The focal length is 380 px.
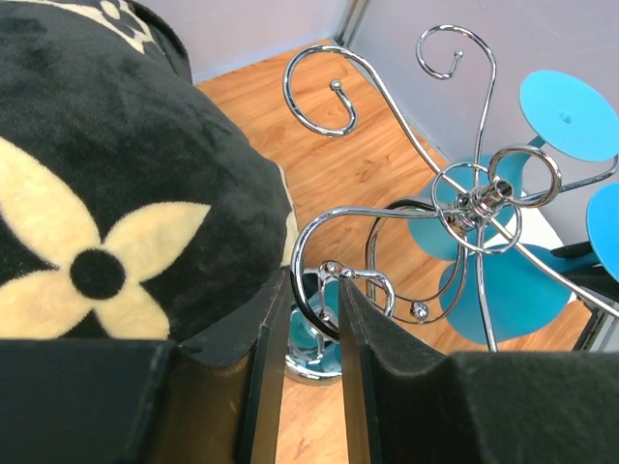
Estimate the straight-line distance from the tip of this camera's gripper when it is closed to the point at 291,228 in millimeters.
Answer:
223

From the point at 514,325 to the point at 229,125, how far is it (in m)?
0.285

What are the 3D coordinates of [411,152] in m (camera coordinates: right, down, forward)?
(0.174, -0.150, 0.682)

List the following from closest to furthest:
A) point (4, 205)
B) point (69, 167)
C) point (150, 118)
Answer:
1. point (4, 205)
2. point (69, 167)
3. point (150, 118)

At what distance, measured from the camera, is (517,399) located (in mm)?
31

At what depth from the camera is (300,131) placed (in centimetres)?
62.4

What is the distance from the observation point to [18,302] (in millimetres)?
216

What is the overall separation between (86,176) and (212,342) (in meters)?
0.213

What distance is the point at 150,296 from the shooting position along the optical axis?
271 millimetres

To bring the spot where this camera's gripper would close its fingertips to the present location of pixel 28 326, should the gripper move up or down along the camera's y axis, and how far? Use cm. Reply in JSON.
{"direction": "down", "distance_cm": 3.6}

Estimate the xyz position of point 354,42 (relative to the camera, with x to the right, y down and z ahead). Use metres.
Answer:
(0.082, -0.408, 0.792)

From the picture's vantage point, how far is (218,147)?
0.300 m

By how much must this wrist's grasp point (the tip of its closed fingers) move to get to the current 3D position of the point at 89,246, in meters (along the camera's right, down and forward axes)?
(-0.143, -0.011, 0.089)

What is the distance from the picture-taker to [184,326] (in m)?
0.305

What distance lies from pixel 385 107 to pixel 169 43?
1.342ft

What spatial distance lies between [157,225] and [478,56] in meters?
0.605

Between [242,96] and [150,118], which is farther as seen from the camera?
[242,96]

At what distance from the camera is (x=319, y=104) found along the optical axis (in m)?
0.665

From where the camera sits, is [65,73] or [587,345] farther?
[587,345]

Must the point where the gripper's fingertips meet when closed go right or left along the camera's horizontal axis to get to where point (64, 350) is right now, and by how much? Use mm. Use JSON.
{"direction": "left", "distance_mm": 22}

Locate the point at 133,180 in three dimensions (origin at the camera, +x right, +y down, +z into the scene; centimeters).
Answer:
(-12.3, -3.7, 25.5)

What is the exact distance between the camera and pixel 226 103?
60.4 cm

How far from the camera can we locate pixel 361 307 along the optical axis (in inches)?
4.16

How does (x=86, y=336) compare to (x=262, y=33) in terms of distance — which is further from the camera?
(x=262, y=33)

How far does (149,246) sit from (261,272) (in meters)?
0.100

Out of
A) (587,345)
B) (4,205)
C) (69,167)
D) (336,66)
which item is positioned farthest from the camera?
(336,66)

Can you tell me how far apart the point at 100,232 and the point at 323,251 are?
1.097 ft
